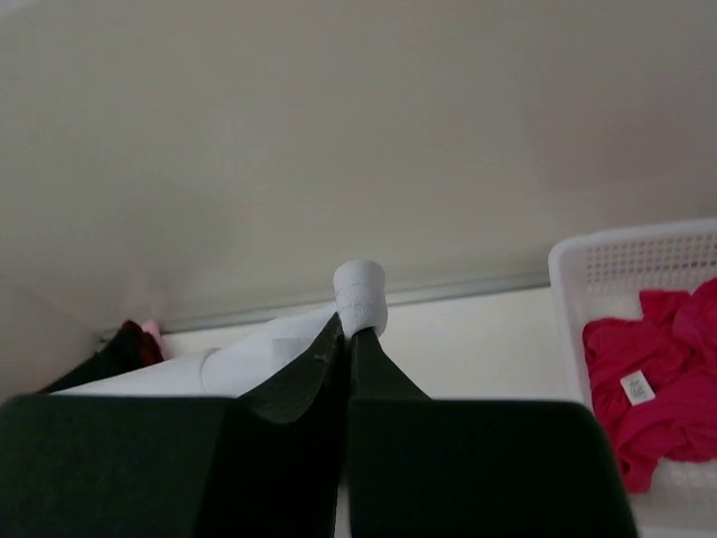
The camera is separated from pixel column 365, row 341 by 11cm.
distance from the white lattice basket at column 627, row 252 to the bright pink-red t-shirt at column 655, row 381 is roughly 17cm
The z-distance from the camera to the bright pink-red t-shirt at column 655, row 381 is 49cm.
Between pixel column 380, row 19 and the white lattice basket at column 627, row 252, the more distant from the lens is the white lattice basket at column 627, row 252.
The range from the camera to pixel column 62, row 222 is 66cm.
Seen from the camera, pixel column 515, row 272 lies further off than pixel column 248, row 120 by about 21cm.
